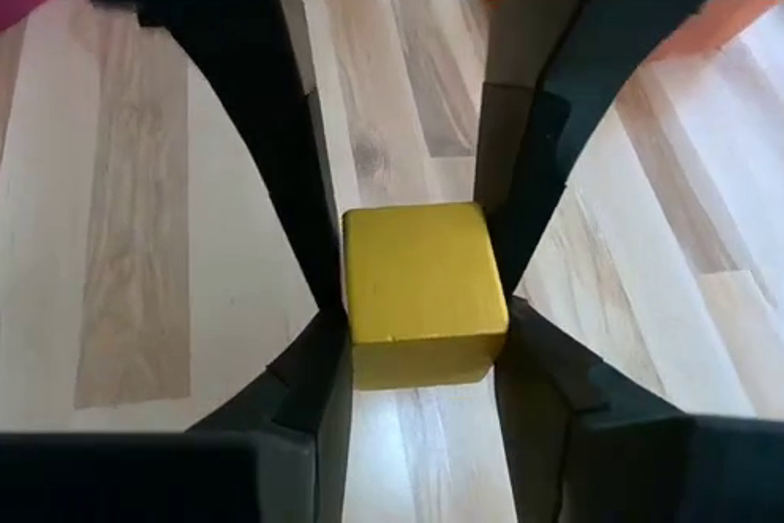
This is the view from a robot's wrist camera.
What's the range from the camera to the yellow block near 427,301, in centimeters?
About 9.7 cm.
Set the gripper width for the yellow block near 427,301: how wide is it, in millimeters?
About 29 mm.
